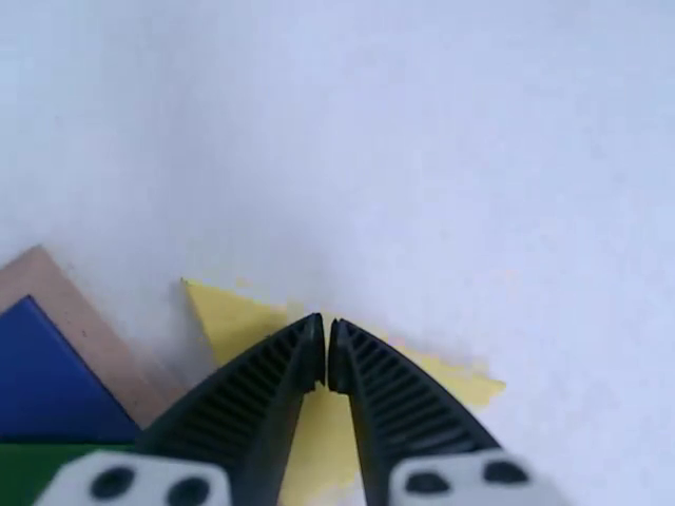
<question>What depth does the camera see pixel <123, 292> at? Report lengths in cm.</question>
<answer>15.5</answer>
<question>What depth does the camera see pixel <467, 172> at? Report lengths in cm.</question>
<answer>17.4</answer>
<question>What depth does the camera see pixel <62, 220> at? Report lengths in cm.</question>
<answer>15.9</answer>
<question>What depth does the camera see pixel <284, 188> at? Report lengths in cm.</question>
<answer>16.5</answer>
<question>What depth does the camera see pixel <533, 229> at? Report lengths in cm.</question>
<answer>17.1</answer>
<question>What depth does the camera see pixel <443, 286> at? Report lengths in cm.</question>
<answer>16.3</answer>
